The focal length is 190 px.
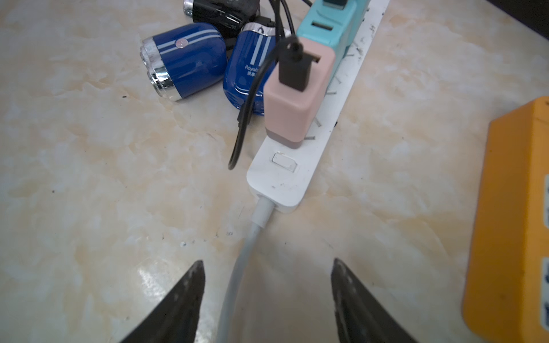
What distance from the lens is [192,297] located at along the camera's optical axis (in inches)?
3.22

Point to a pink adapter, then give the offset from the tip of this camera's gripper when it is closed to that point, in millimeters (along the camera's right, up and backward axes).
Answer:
(292,98), offset (11, 80, 3)

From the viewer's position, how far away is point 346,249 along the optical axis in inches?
5.26

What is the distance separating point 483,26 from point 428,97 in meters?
0.122

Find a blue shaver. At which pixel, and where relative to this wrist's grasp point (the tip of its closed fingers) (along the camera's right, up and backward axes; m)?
[246, 77], offset (-0.018, 0.115, -0.056)

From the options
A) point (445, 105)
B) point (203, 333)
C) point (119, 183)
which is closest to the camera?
point (203, 333)

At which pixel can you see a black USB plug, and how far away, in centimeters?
(295,69), 8.3 centimeters

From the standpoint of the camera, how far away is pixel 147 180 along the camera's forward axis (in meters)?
0.153

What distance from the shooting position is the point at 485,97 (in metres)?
0.175

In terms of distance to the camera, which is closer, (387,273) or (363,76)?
(387,273)

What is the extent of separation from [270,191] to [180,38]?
13.8 cm

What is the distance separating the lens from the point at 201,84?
0.167m

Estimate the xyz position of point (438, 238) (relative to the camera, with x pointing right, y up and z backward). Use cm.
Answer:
(12.0, -4.9, -13.5)

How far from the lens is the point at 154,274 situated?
0.130m

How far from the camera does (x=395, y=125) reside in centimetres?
16.6

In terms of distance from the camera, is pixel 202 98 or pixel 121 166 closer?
pixel 121 166

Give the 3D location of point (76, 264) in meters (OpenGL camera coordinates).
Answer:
(-0.132, -0.065, -0.133)

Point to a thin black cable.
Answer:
[241,136]

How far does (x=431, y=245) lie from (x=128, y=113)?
0.862 ft

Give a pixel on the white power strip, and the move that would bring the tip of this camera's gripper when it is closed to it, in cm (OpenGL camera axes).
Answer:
[279,181], offset (0.7, 4.1, -3.0)

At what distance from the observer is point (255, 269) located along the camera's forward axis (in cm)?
13.0

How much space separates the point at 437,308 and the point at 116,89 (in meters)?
0.301
